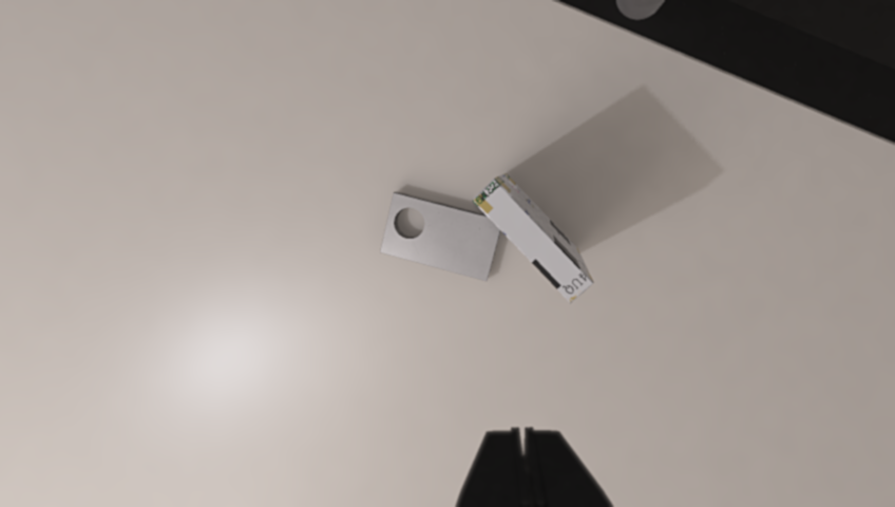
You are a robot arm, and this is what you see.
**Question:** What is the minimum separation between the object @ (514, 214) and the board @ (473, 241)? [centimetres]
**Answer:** 0.8

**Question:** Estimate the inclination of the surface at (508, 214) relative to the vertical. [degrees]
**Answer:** 90

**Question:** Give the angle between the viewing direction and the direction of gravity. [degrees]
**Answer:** 12

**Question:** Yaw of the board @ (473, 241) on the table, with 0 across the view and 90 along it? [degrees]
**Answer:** 14

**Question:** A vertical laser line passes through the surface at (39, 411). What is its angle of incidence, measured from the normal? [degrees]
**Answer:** 0

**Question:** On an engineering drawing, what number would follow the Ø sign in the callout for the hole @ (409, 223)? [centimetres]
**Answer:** 2.5

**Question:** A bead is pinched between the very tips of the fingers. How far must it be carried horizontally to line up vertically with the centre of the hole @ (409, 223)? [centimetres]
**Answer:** 9.7

